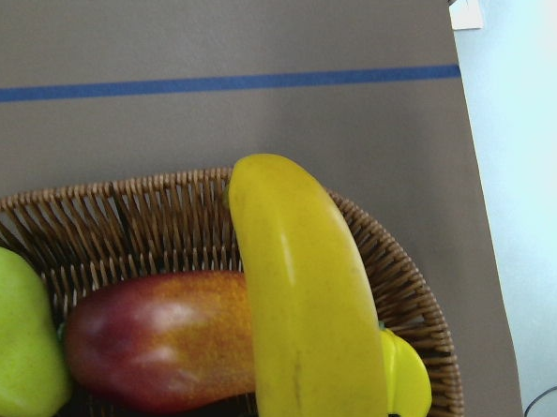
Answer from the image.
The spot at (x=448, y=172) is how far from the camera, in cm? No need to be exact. It's 28cm away.
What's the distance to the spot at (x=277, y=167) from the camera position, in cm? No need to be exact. Somewhere near 14cm.
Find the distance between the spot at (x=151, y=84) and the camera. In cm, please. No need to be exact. Depth: 29cm.
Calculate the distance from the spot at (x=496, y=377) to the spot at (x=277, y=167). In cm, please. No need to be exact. Best guess: 21cm.
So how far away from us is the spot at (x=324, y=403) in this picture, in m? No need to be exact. Roughly 0.11m from the viewpoint.
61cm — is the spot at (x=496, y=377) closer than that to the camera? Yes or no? Yes
